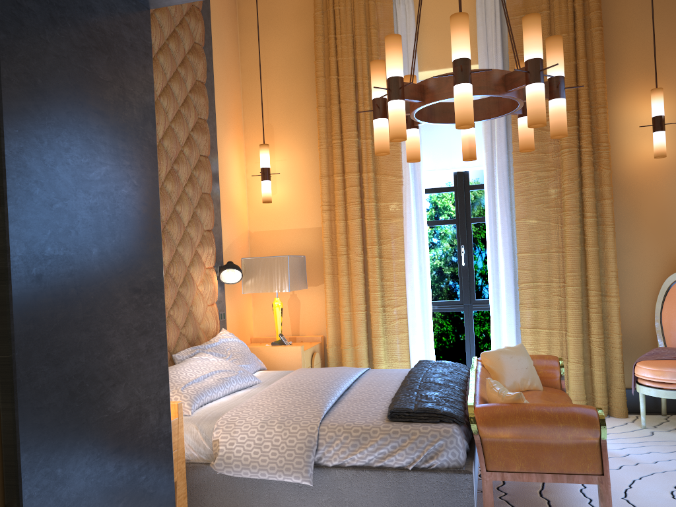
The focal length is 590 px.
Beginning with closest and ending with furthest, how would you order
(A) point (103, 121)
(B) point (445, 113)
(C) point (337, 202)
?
1. (A) point (103, 121)
2. (B) point (445, 113)
3. (C) point (337, 202)

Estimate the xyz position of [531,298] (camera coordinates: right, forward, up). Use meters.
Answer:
(1.60, 4.84, -0.27)

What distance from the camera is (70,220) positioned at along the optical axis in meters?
1.35

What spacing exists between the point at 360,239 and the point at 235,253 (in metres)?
1.13

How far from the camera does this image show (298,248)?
216 inches

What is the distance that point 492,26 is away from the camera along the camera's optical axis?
4.92m

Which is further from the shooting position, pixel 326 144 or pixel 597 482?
pixel 326 144

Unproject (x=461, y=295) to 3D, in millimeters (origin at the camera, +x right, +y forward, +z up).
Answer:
(1135, 5367, -272)

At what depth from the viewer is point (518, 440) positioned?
2805 millimetres

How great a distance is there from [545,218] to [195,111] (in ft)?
9.58

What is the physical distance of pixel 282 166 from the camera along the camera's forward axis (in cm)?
550

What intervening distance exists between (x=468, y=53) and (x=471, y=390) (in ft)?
5.66

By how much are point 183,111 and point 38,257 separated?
3299mm

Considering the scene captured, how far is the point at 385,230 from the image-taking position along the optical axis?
16.8 feet

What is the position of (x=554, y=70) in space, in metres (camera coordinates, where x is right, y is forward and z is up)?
(1.15, 3.10, 1.03)

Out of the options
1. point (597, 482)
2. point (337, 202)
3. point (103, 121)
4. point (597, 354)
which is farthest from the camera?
point (337, 202)

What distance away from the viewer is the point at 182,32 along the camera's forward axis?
171 inches

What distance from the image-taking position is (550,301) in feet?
15.8

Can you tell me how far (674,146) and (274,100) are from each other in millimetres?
3456

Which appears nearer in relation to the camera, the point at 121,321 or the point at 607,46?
the point at 121,321

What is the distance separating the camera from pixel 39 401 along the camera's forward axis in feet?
4.03

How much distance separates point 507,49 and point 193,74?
8.56ft
